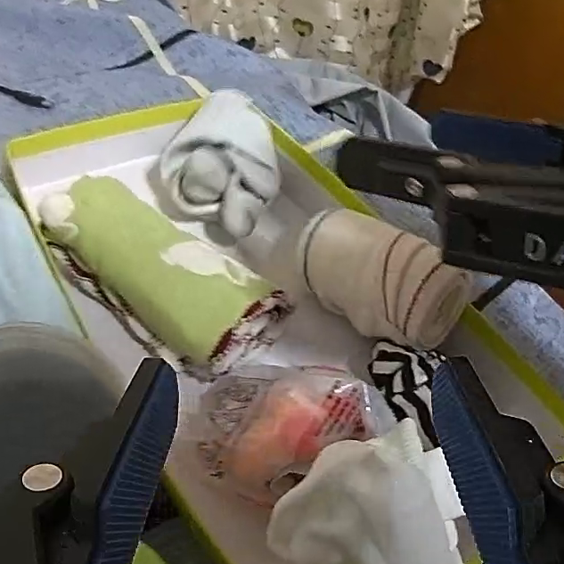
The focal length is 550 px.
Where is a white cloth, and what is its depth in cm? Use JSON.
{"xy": [216, 171], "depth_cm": 26.8}
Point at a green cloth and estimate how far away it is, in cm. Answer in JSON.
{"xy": [186, 291], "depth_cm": 20.9}
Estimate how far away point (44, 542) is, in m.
0.06
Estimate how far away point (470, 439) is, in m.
0.09
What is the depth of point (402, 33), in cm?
98.3
